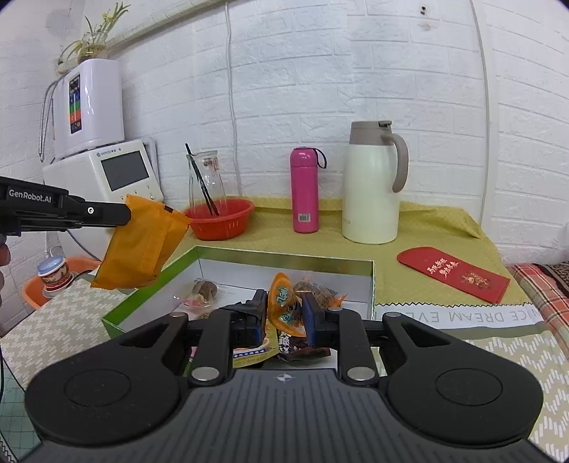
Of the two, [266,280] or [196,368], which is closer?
[196,368]

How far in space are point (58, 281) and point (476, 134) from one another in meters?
1.20

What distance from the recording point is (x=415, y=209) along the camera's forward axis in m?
0.59

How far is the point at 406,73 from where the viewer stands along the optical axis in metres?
0.50

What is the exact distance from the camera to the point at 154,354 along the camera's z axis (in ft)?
0.20

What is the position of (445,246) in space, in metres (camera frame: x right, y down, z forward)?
(0.348, 0.030, 0.499)

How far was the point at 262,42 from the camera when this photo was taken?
0.56 meters

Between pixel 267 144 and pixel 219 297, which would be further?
pixel 267 144

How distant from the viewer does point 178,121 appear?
0.71 m

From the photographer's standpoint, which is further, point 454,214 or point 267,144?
point 267,144

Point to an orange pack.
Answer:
[142,246]

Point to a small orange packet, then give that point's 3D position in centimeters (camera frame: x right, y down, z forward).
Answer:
(285,306), at (0.0, 3.8, 13.4)

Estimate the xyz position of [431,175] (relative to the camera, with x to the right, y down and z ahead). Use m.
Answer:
(0.362, -0.139, 0.571)

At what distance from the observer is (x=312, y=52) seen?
0.54m

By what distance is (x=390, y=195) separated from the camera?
513 millimetres

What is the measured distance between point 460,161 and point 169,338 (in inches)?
27.17

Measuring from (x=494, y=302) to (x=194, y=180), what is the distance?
660 millimetres

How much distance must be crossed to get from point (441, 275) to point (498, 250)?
0.37m

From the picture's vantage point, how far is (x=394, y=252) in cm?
50.2

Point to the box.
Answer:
(149, 285)
